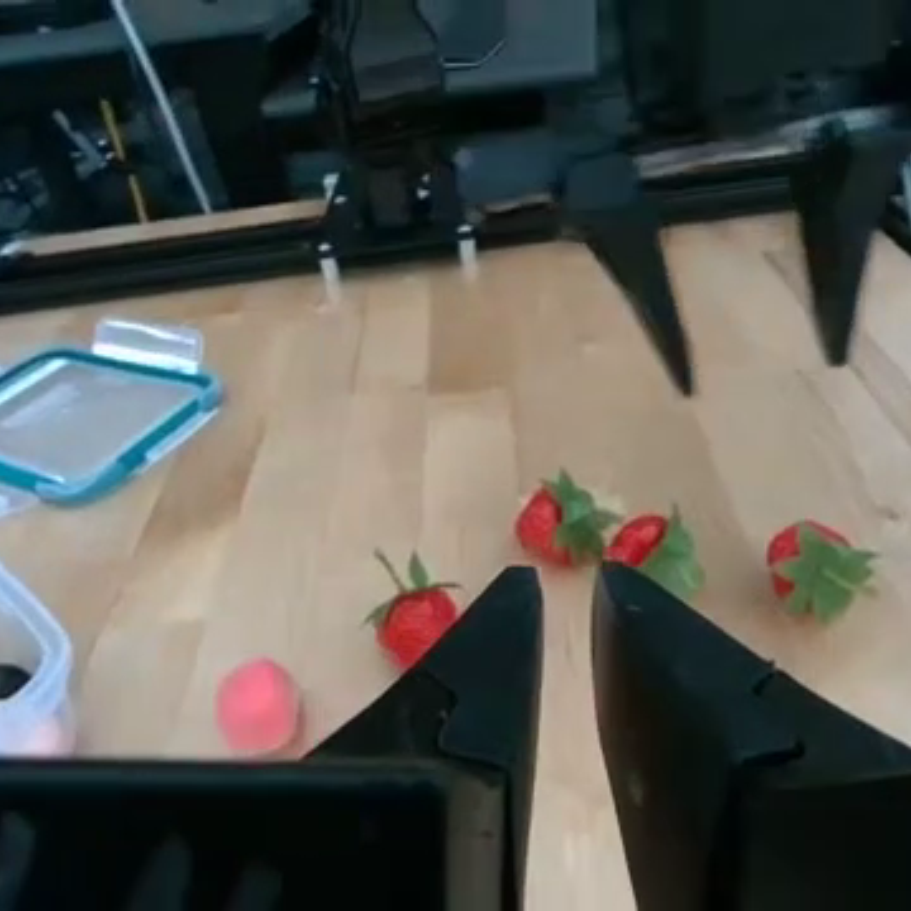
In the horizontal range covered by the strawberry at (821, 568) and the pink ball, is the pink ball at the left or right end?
left

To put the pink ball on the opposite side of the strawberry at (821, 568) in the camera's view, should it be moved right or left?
right

